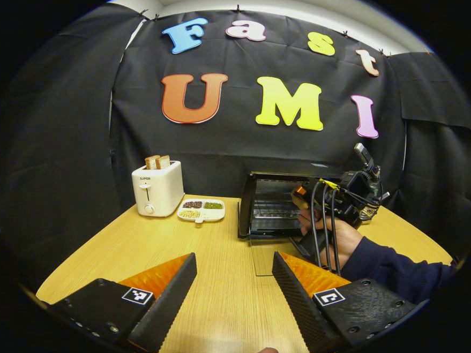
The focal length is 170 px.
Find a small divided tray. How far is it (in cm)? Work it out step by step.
Pixel: (199, 209)
Edge pixels: (178, 211), (224, 211)
Span in the image = 224 - 178 = 46 px
True span ≈ 14.4 cm
Distance from the camera = focal length × true span / span in the image = 170 × 14.4 / 46 = 53.2 cm
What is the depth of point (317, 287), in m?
0.080
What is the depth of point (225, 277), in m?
0.269
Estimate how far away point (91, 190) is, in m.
0.544
